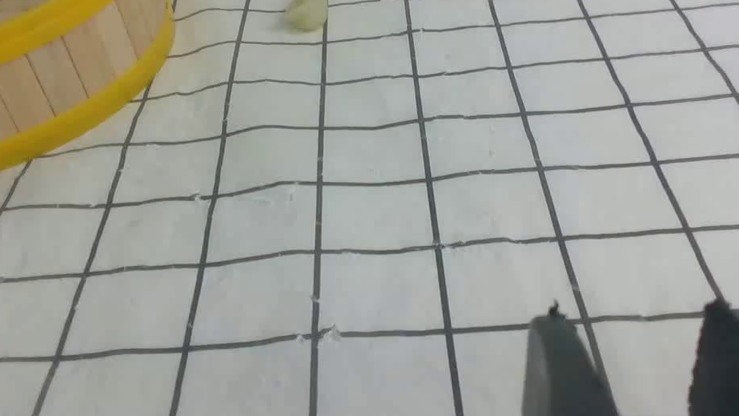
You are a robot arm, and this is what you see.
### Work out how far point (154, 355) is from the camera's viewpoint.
26.4 centimetres.

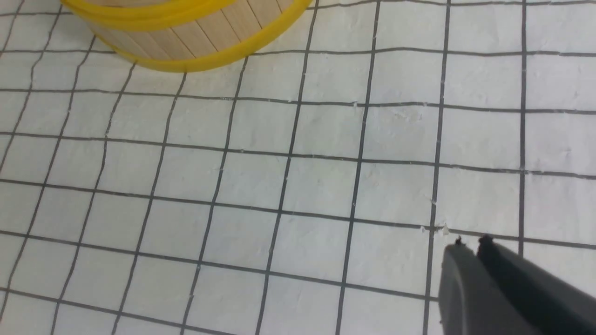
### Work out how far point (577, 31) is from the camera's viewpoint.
26.6 centimetres.

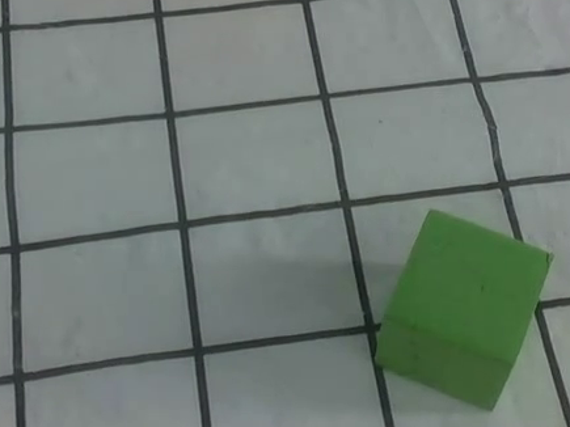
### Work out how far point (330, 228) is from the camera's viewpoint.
34.2 centimetres.

